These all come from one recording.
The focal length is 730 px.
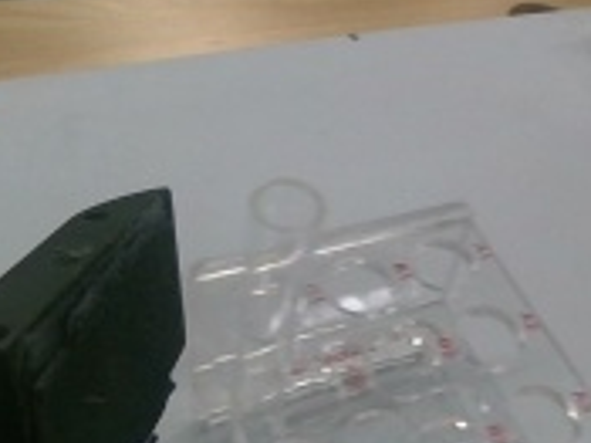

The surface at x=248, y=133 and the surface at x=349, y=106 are 5.2 cm apart.
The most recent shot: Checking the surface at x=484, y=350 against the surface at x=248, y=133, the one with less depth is the surface at x=484, y=350.
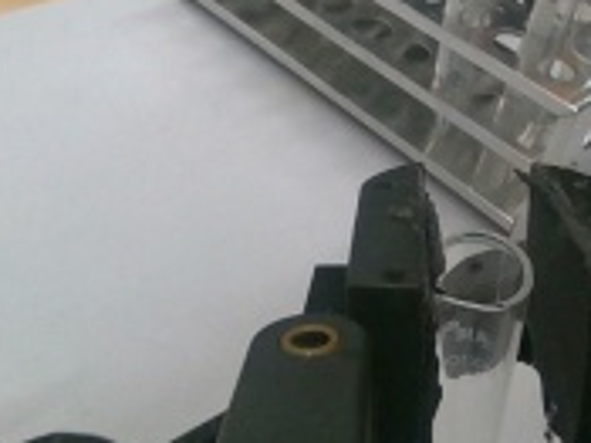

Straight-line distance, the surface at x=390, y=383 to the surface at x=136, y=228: 21.7 cm.
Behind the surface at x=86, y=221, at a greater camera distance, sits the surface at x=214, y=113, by 5.4 cm.
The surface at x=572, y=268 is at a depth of 8.4 cm.
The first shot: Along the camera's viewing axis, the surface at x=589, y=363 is 25.1 cm out.
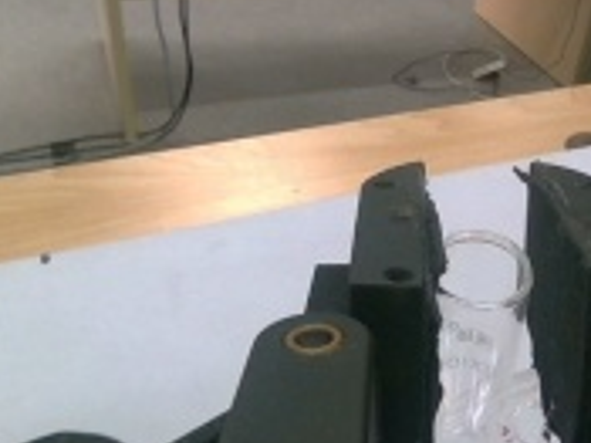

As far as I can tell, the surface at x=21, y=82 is 190.0 cm from the camera.
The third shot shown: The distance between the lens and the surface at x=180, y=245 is 36.3 cm.
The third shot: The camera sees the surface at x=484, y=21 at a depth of 229.5 cm.
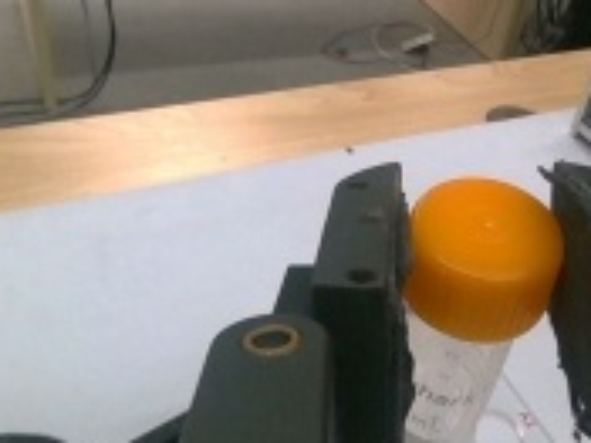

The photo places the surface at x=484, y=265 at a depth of 9.4 cm.
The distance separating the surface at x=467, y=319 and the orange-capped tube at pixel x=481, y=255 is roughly 0.9 cm.
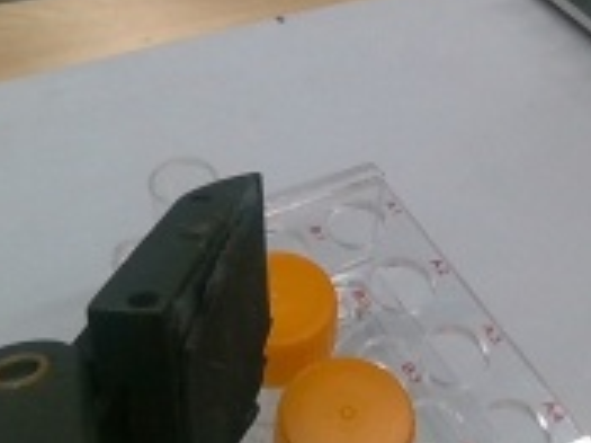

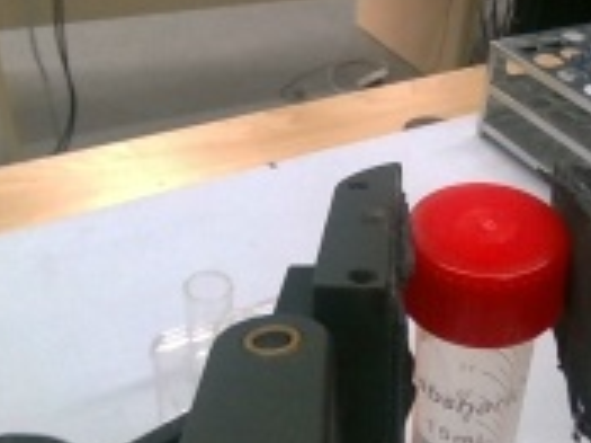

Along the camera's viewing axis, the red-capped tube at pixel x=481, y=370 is 9.7 cm out.
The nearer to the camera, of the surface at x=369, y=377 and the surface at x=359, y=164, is the surface at x=369, y=377.
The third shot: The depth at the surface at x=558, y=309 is 8.8 cm.
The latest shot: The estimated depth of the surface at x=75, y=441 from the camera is 31.0 cm.
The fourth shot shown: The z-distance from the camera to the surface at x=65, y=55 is 177.1 cm.
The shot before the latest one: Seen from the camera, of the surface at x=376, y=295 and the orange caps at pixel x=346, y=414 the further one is the surface at x=376, y=295.
